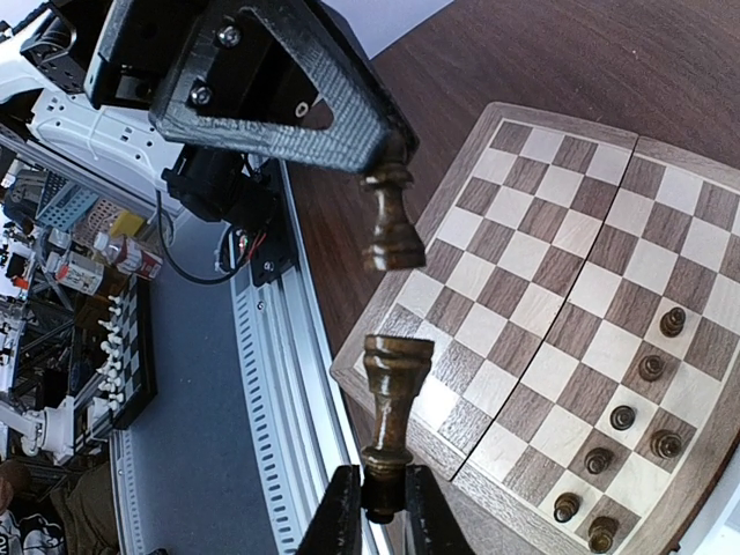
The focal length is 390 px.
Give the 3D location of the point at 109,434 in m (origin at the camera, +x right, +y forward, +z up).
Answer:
(-0.510, 0.588, -0.306)

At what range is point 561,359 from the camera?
0.226 meters

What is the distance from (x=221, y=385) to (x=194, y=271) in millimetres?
214

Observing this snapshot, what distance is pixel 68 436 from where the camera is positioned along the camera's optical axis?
2.176ft

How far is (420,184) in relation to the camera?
37.5 centimetres

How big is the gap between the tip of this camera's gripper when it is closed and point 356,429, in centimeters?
24.3

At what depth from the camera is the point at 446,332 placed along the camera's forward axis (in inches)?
11.00

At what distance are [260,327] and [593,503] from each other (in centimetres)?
36.8

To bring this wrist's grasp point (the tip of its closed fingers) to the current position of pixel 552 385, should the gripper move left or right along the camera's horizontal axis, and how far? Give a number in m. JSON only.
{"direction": "right", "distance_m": 0.109}

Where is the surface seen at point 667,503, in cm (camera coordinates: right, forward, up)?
(16.8, 15.6, -13.2)

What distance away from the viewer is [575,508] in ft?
0.594

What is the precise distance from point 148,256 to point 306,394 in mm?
463

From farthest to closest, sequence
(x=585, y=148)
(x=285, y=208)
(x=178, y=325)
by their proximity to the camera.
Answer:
(x=178, y=325) > (x=285, y=208) > (x=585, y=148)

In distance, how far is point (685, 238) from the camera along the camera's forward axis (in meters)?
0.200

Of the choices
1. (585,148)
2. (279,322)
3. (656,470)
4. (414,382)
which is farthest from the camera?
(279,322)

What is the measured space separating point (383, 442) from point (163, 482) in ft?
1.763

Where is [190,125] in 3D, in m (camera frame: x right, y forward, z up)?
(-0.059, 0.109, 0.047)

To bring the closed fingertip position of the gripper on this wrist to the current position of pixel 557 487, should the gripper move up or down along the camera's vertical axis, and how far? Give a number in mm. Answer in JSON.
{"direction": "down", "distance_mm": 75}

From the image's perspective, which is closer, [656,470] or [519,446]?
[656,470]

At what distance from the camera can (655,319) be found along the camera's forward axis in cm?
19.9

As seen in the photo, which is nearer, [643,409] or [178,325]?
[643,409]

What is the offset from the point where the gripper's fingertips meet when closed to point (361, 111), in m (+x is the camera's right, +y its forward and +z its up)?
(-0.005, 0.001, 0.095)

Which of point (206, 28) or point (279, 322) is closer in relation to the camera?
point (206, 28)

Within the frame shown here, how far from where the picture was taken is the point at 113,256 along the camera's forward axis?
581 mm

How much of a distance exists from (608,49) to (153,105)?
39.7cm

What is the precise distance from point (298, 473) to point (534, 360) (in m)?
0.241

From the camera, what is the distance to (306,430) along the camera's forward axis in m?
0.348
